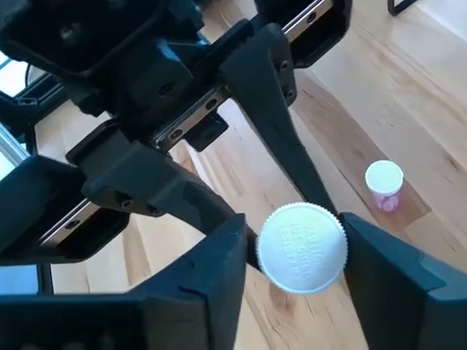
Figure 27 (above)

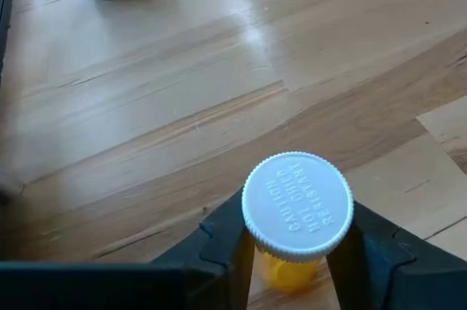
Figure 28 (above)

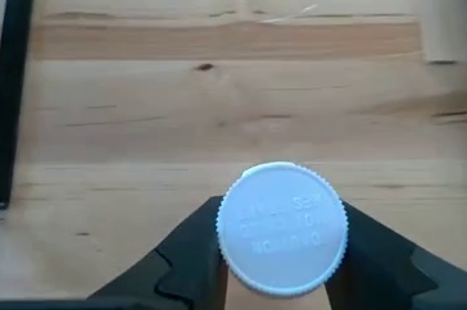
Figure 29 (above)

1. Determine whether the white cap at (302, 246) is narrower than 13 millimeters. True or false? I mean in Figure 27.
false
